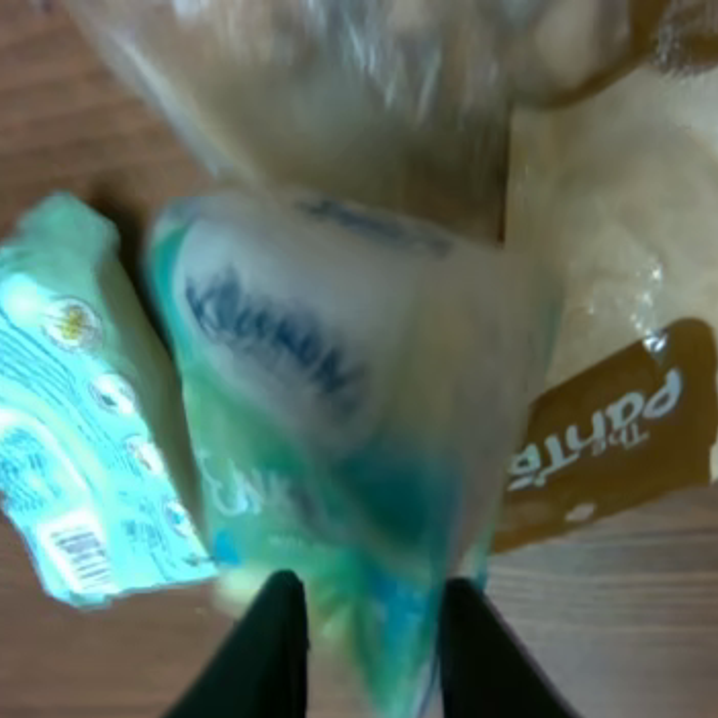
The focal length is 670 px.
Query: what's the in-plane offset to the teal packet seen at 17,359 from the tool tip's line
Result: I'd say 3.4 in left and 0.3 in up.
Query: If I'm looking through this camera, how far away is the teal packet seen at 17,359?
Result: I'd estimate 6.0 in.
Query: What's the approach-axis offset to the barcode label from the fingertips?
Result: 3.2 in more.
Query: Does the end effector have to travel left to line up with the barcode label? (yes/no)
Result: yes
